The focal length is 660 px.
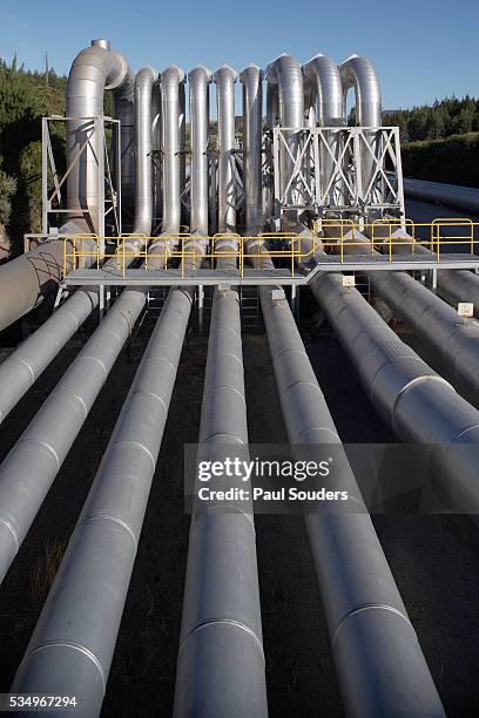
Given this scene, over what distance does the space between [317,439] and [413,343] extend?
8781mm

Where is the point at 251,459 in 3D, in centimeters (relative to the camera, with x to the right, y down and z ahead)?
(18, 148, 983)

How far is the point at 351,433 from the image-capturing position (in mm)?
12867

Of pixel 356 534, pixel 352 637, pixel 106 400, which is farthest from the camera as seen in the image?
pixel 106 400

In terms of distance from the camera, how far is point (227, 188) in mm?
24781

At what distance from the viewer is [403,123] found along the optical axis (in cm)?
6462

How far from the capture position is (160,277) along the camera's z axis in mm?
16641

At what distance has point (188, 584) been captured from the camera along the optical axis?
20.3 feet

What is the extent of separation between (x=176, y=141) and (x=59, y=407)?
16851 mm

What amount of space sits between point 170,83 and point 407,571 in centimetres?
2019

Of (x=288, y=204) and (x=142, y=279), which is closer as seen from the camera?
(x=142, y=279)

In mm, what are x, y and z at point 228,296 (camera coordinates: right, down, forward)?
(-273, -1535, 16250)

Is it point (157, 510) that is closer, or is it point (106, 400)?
point (157, 510)

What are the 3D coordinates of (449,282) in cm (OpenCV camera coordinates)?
(519, -190, 1647)

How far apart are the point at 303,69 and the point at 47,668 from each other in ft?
76.4

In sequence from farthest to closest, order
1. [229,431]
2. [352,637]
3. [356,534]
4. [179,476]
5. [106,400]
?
[106,400]
[179,476]
[229,431]
[356,534]
[352,637]

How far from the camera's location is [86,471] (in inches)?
456

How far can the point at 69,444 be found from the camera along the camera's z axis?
9.44 meters

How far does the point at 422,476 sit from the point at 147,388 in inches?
178

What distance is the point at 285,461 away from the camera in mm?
9703

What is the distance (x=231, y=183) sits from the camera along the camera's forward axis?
24.8 meters

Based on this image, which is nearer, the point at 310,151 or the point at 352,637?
the point at 352,637

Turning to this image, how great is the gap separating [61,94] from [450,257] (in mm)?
49755
